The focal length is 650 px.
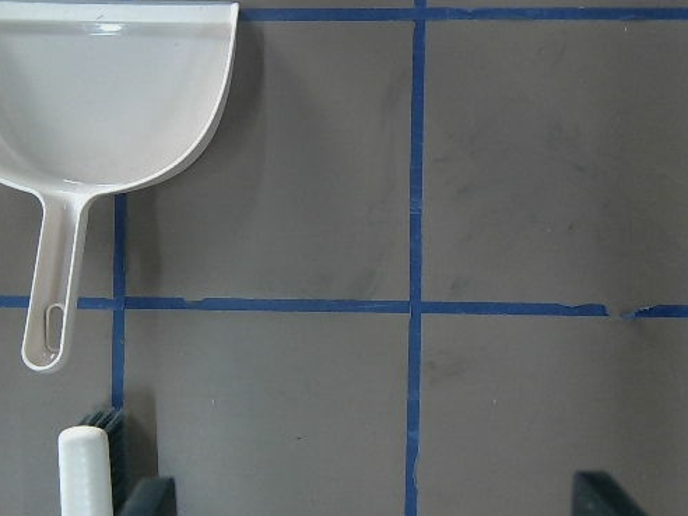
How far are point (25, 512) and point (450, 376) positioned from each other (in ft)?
1.22

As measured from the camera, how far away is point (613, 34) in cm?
52.0

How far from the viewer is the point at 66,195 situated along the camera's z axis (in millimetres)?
477

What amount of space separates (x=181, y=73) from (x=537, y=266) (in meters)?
0.33

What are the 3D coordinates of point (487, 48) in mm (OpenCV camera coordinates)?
(116, -169, 522)

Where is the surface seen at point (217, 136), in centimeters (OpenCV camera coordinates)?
(-10.4, -10.0, 52.8)

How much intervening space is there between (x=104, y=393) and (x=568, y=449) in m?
0.38

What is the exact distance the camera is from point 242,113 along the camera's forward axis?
527mm

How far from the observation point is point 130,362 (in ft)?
1.75

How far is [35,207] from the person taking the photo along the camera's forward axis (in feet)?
1.74

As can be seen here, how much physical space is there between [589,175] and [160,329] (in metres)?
0.37

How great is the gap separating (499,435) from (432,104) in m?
0.27

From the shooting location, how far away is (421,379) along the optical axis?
52.9cm

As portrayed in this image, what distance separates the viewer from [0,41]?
52.8 cm

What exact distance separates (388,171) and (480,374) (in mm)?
181

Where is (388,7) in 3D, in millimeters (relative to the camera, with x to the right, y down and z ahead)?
(36, -203, 523)

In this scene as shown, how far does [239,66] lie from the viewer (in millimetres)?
526

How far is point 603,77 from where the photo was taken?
0.52 m
